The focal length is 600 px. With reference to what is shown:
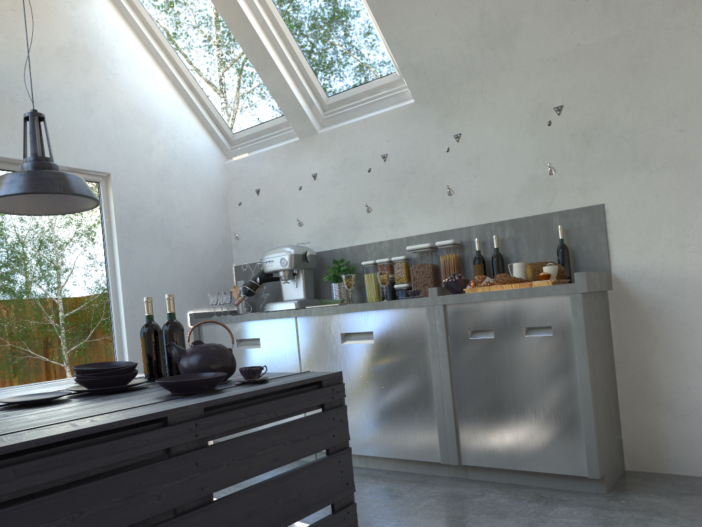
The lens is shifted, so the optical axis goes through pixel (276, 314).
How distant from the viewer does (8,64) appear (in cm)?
373

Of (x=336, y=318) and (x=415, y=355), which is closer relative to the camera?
(x=415, y=355)

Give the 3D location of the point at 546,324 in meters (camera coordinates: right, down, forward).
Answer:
(1.36, 0.05, 3.02)

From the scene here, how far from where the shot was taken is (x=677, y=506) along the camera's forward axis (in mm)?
2714

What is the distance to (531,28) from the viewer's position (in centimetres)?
336

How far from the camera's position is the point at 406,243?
4084 mm

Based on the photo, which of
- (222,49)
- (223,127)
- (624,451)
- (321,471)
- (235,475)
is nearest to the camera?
(235,475)

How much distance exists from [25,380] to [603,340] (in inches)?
132

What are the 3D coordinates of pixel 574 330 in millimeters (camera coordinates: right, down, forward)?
(1448, 76, 2922)

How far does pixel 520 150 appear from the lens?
11.7 ft

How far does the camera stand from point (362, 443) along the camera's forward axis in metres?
3.77

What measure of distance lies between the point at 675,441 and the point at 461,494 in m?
1.17

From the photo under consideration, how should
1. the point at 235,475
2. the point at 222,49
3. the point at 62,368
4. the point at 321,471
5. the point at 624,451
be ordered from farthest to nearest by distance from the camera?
1. the point at 222,49
2. the point at 62,368
3. the point at 624,451
4. the point at 321,471
5. the point at 235,475

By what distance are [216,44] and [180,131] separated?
0.71m

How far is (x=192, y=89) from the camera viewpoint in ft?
15.8

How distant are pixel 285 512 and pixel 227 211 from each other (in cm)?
362

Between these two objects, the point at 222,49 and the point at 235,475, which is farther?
the point at 222,49

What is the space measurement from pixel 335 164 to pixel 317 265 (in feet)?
2.49

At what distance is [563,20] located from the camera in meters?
3.27

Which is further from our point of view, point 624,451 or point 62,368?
point 62,368

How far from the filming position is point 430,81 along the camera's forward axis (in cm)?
384

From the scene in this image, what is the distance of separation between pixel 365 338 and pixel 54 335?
201 cm

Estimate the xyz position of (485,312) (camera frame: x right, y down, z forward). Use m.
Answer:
(1.12, -0.01, 3.22)
